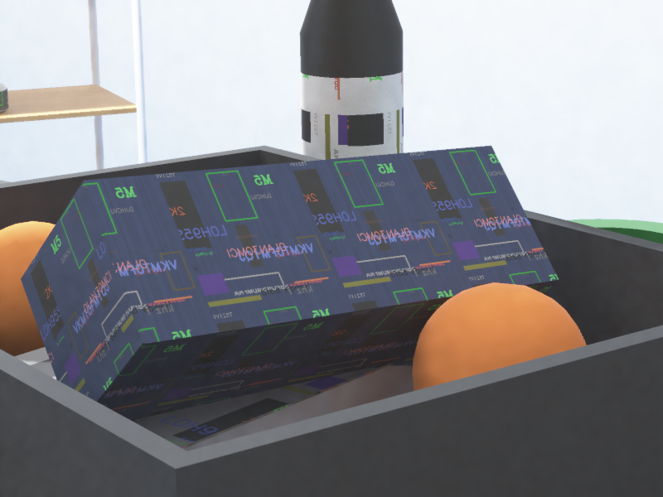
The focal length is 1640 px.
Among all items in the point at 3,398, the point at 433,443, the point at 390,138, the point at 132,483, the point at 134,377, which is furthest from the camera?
the point at 390,138

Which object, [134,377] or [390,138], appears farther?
[390,138]

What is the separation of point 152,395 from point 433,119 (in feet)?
11.317

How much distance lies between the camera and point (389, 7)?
93.8cm

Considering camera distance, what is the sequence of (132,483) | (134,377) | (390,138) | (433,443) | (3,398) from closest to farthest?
(132,483), (433,443), (3,398), (134,377), (390,138)

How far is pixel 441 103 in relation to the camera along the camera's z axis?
402.7 centimetres

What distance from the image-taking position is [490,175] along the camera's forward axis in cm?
71.4

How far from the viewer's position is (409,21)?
400.8cm

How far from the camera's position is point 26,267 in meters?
0.762

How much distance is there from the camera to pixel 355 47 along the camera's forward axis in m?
0.925

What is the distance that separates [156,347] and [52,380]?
54 millimetres

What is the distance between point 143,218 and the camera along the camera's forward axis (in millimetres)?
611

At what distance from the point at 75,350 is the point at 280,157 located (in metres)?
0.318

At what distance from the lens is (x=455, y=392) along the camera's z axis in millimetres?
526

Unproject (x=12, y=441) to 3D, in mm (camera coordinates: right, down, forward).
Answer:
(-108, 65, 557)

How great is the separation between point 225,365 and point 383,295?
2.70 inches

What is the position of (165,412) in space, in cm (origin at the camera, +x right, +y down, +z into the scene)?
(-6.6, 6.5, 65.3)

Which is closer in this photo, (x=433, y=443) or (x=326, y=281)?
(x=433, y=443)

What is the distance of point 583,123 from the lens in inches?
153.57

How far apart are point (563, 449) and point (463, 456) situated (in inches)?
1.79

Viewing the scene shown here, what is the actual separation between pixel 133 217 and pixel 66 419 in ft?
0.365

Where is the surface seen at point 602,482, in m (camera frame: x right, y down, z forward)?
(0.095, 0.082, 0.576)
